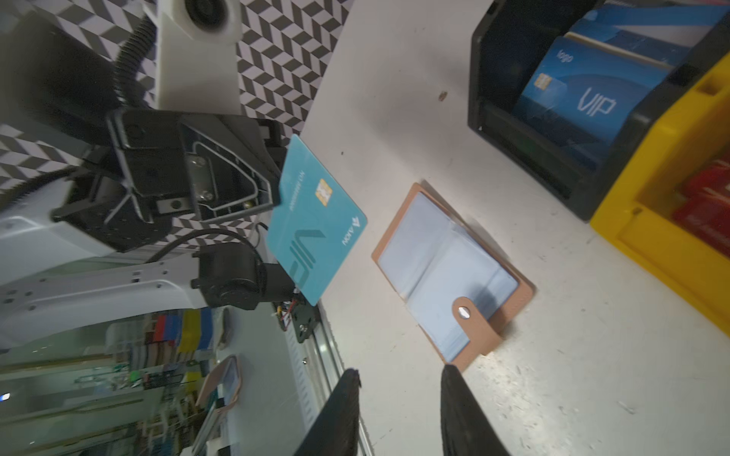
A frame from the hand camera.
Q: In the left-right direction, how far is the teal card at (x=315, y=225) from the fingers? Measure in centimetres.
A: Roughly 4.0 centimetres left.
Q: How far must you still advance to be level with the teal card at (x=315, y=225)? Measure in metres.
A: Approximately 0.068 metres.
